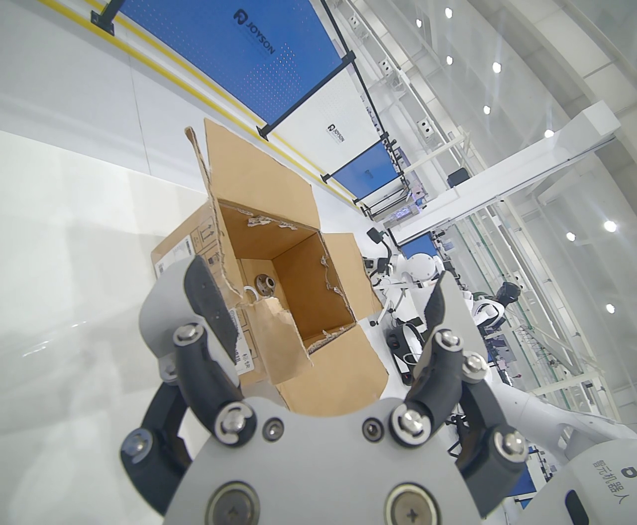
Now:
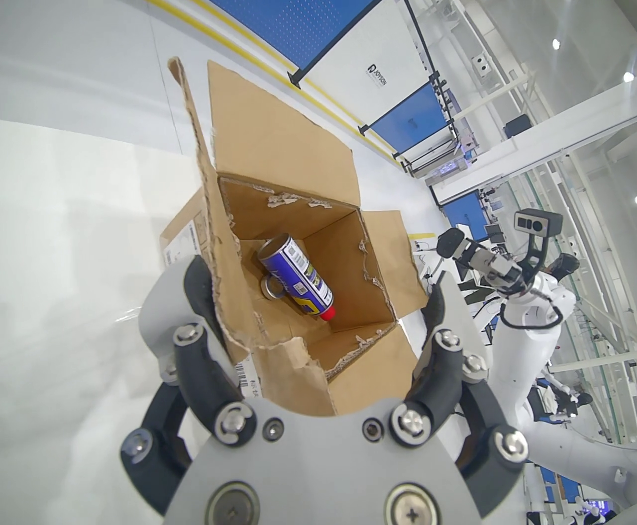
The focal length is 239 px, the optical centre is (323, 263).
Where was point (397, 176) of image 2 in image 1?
[359, 219]
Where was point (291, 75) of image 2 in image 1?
[260, 129]
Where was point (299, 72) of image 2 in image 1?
[267, 127]
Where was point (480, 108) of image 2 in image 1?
[426, 162]
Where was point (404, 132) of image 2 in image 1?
[362, 182]
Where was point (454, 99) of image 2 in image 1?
[404, 156]
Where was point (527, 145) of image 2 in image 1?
[467, 193]
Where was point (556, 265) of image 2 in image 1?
[501, 293]
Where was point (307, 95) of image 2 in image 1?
[274, 146]
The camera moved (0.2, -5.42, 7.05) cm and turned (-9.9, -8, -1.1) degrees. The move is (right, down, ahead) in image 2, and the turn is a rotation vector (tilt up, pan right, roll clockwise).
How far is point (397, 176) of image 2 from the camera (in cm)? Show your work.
Same point in image 1: (359, 219)
Lens distortion: small
Without the rotation = (359, 219) rotated by (9.9, 8, 1.1) degrees = (398, 173)
Parallax in y = 173 - 176 = -3 px, too small to triangulate
Estimated depth ~ 426.8 cm
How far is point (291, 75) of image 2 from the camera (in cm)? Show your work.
Same point in image 1: (260, 129)
Lens distortion: too large to triangulate
Estimated depth ~ 217.9 cm
